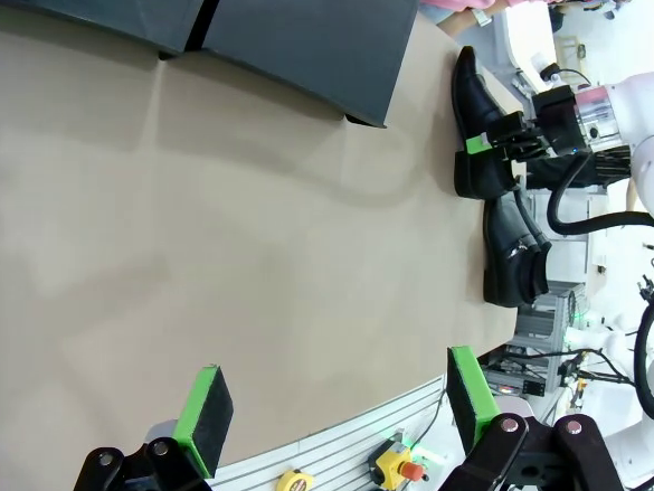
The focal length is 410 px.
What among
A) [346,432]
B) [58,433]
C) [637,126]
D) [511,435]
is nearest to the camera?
[511,435]

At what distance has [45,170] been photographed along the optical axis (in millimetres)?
238

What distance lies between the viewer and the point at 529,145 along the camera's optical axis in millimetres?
540

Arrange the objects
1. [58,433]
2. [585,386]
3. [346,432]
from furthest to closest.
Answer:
1. [585,386]
2. [346,432]
3. [58,433]

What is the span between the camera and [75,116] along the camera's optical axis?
0.819ft

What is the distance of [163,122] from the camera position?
30.4cm

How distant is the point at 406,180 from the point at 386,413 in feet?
1.655

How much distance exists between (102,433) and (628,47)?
4992 millimetres

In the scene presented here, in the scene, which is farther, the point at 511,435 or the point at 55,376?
the point at 55,376

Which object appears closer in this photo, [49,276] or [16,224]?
[16,224]

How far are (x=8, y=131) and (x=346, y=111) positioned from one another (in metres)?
0.288

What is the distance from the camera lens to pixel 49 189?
0.242 meters

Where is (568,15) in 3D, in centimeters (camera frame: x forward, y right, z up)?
(356.3, 277.0, 267.6)

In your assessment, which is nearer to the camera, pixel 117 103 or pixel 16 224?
pixel 16 224

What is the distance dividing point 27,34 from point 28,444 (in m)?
0.309

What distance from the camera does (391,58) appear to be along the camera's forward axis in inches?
15.04

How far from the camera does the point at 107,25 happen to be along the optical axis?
0.203m

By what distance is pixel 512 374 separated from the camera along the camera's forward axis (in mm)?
2708

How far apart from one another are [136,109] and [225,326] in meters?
0.204

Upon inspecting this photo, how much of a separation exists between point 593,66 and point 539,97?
167.92 inches

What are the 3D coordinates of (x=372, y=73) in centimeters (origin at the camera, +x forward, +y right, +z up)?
(37.2, 4.4, 16.8)

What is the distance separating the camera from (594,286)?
223.8 cm

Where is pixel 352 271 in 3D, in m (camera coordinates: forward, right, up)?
(0.482, 0.031, -0.031)
